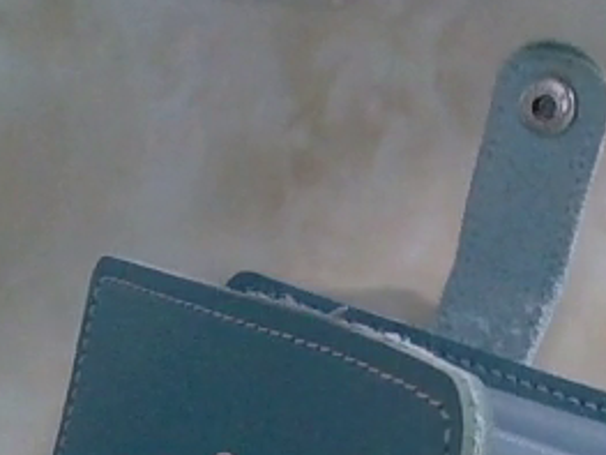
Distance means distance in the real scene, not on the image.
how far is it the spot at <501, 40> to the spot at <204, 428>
10.5 cm
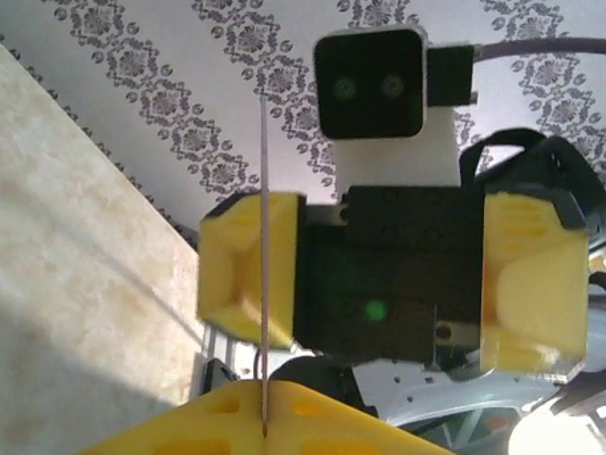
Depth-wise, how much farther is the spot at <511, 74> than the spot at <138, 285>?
12.1 cm
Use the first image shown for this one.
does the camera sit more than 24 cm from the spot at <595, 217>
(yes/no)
no
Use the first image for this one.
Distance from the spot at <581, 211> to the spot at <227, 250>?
7.5 cm
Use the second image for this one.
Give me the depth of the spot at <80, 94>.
61.6 cm
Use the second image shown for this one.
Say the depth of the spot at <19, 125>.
47.2 cm
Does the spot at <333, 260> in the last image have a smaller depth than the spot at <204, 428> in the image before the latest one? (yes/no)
no
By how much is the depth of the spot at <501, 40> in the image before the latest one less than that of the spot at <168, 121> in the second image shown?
45.4 cm
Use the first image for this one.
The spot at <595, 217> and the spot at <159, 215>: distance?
9.3 cm
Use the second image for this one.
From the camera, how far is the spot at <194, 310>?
58.9 cm
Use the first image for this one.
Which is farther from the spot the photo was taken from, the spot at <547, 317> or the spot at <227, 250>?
the spot at <227, 250>
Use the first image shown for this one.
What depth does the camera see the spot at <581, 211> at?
15.4 cm
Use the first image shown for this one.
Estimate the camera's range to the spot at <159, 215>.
20.4 cm
